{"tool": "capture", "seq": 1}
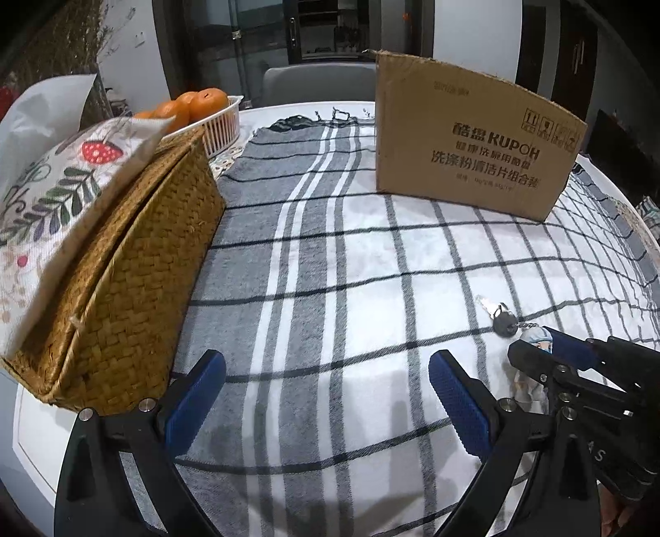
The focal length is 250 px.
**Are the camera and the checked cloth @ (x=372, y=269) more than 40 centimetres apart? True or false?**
false

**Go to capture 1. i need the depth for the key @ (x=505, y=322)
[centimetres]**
16.0

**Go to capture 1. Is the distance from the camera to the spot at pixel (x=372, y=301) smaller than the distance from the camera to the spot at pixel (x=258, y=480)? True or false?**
false

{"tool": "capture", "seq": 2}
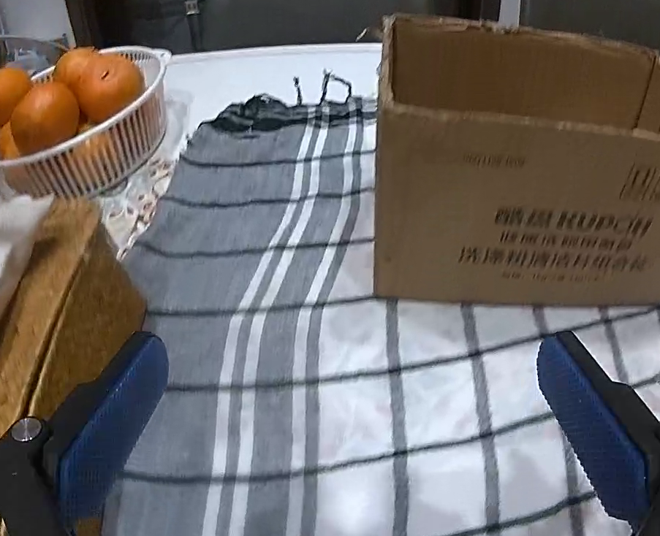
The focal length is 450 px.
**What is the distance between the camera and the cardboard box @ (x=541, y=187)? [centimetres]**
21.6

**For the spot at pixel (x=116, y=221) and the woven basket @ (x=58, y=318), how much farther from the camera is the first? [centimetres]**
18.0

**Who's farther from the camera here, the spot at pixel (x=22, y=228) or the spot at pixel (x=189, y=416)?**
spot at pixel (x=189, y=416)

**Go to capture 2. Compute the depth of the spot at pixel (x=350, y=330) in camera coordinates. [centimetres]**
29.8

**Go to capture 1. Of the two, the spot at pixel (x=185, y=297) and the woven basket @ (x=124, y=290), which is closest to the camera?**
woven basket @ (x=124, y=290)

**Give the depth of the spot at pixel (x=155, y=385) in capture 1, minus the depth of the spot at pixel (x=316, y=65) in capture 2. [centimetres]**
-44.1

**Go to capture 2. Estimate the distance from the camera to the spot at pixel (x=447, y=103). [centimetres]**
33.4

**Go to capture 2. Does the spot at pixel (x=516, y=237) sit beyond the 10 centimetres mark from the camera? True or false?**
true

